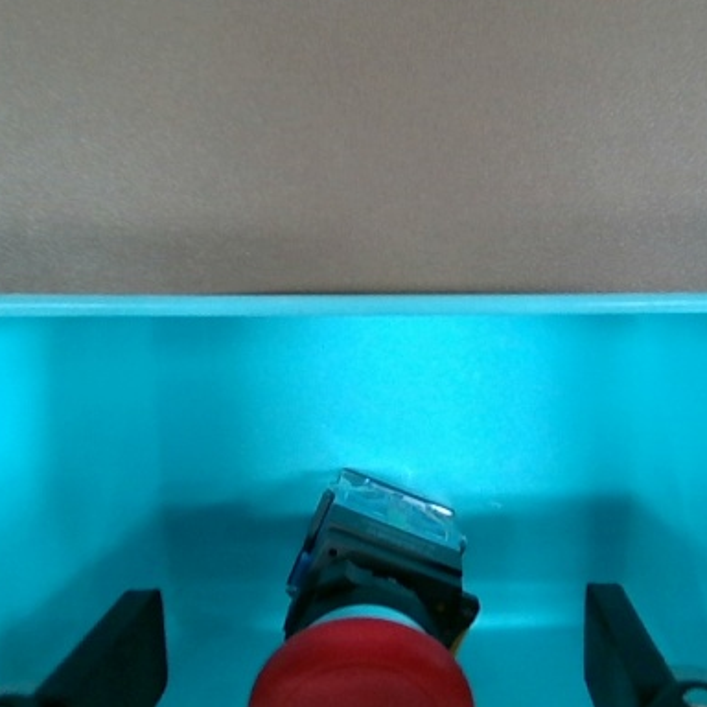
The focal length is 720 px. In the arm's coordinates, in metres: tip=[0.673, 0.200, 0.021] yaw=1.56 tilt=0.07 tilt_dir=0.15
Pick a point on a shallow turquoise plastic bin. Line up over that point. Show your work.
Shallow turquoise plastic bin: at (15, 439)
Going straight down, the gripper lands at: (378, 603)
Offset right in the image ≈ -0.063 m
Offset up in the image ≈ 0.049 m
Image right, in the arm's axes = (cos(yaw), sin(yaw)) = (cos(1.56), sin(1.56)) = (0.011, 1.000)
Image up, in the arm's axes = (-sin(yaw), cos(yaw)) = (-1.000, 0.011)
Move = offset right × image right + offset up × image up = -0.063 × (0.011, 1.000) + 0.049 × (-1.000, 0.011) = (-0.050, -0.062) m
Goal = tip + move = (0.673, 0.200) + (-0.050, -0.062) = (0.623, 0.138) m
Distance to move = √((-0.050)² + (-0.062)²) = 0.080 m
Already lined up (within 0.02 m)? 0.080 ≥ 0.02, so no
